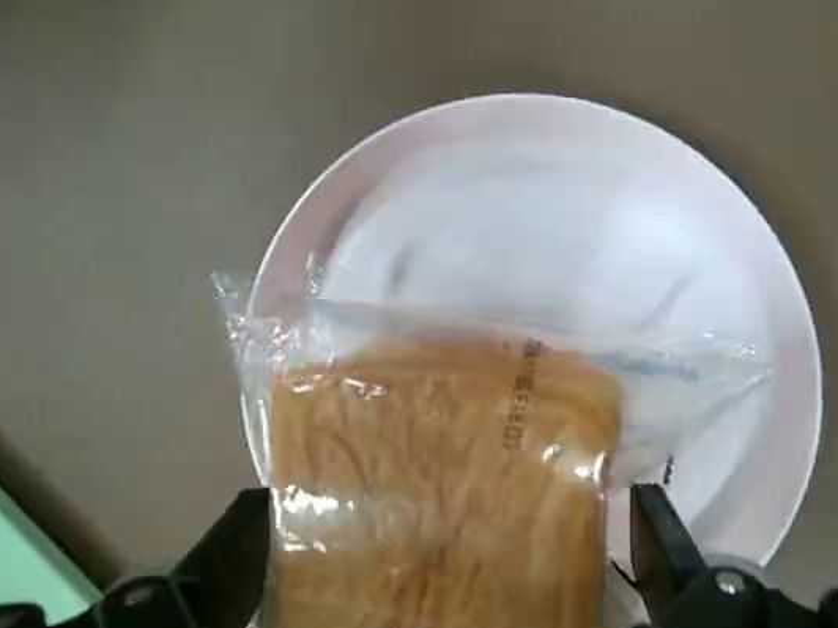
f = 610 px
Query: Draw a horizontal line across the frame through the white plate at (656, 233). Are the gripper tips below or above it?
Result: below
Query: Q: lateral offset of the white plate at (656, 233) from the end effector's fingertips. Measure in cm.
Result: right: 6.1
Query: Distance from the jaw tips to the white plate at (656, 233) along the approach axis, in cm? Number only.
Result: 4.7
